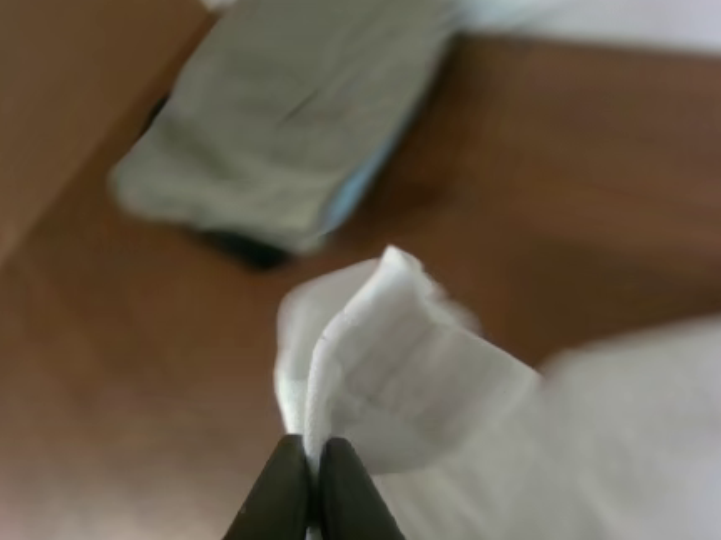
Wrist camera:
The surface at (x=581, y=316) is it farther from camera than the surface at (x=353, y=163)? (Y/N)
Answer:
N.
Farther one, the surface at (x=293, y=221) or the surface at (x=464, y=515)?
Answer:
The surface at (x=293, y=221).
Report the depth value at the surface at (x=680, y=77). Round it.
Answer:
Approximately 36 centimetres.
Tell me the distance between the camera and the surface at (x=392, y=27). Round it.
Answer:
Approximately 44 centimetres.
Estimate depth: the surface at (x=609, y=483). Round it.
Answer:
Approximately 25 centimetres.
